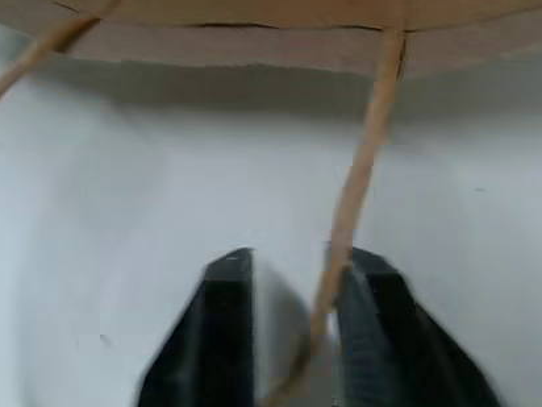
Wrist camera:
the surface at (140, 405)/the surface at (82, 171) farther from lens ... The surface at (82, 171).
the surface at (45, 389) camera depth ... 10.8 centimeters.
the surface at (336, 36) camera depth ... 10.4 centimeters.
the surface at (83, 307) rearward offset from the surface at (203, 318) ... 4.4 centimeters.
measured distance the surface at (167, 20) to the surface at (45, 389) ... 8.5 centimeters.
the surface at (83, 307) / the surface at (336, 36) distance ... 8.1 centimeters.
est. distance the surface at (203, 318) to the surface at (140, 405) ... 1.4 centimeters.
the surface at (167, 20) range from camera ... 11.4 centimeters.
